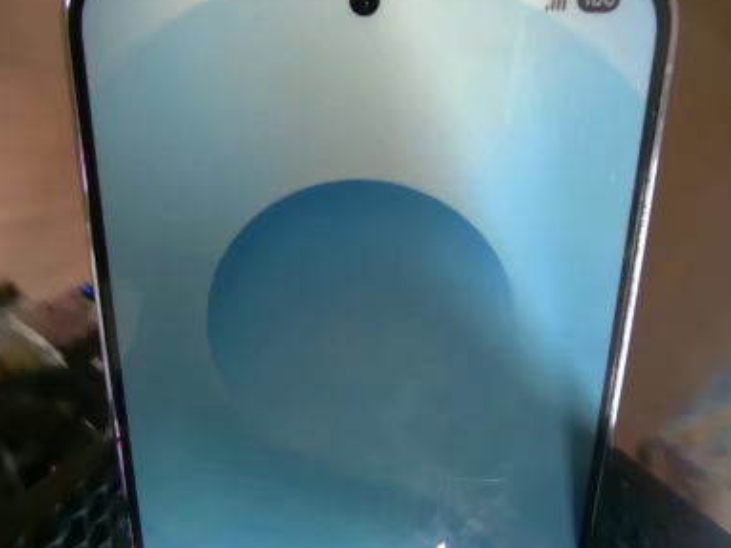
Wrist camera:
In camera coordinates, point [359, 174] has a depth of 8 cm.
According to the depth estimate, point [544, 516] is 9 cm from the camera.
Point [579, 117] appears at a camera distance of 8 cm.
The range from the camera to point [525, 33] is 7 cm.
